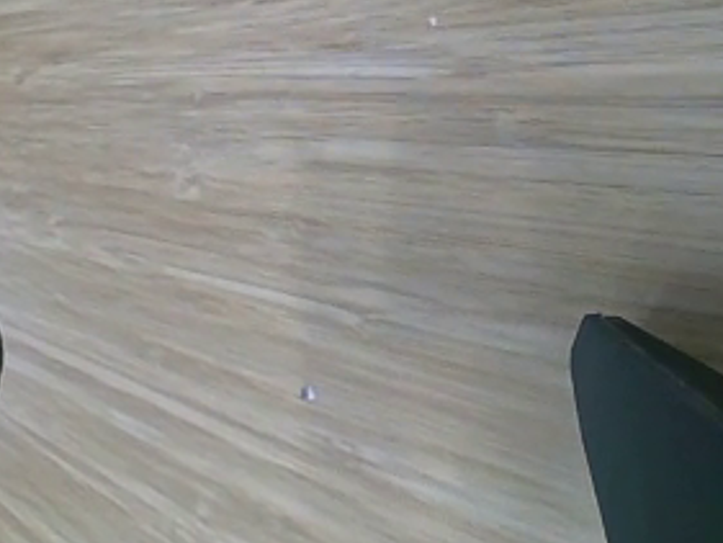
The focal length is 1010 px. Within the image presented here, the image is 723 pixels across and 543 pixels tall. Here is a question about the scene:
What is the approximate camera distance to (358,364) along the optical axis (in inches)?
8.01

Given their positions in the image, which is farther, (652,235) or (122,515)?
(122,515)

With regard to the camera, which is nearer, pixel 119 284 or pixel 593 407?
pixel 593 407

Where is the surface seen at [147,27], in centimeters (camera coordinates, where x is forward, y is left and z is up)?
(25.6, 5.6, 6.3)

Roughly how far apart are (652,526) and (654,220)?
4.9cm

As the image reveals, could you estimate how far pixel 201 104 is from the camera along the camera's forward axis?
9.40 inches

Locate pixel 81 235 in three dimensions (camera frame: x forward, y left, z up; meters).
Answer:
(0.292, 0.083, 0.011)

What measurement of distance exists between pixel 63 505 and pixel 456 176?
0.194 metres

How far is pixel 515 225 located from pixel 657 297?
0.028 meters

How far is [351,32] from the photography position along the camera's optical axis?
0.647 feet

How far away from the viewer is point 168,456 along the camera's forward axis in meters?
0.263

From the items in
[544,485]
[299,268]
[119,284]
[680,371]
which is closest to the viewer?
[680,371]

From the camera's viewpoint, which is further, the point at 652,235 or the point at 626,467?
the point at 652,235

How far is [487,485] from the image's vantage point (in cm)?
18.1

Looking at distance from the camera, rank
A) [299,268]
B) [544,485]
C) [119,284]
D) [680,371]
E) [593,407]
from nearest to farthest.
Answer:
[680,371]
[593,407]
[544,485]
[299,268]
[119,284]

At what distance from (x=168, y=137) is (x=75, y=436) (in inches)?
4.14

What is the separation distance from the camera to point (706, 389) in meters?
0.113

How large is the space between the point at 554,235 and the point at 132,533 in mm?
169

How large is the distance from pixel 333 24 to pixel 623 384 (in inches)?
4.02

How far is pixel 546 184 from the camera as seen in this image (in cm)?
16.6

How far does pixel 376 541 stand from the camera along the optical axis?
204mm

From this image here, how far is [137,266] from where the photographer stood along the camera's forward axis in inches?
10.54

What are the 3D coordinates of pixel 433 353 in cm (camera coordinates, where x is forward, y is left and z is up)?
(18.8, -1.3, -1.5)
